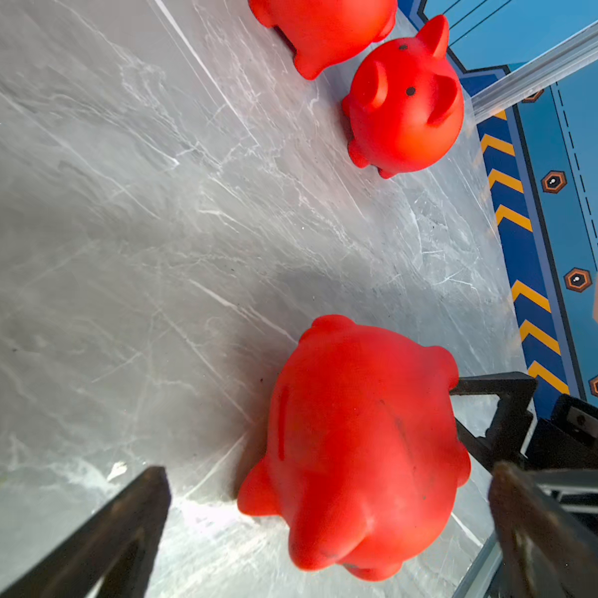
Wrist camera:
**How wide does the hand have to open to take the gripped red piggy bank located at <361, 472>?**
It's about 0.092 meters across.

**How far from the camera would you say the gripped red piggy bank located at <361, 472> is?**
0.135 meters from the camera.

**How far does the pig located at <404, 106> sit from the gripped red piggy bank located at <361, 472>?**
0.258 meters

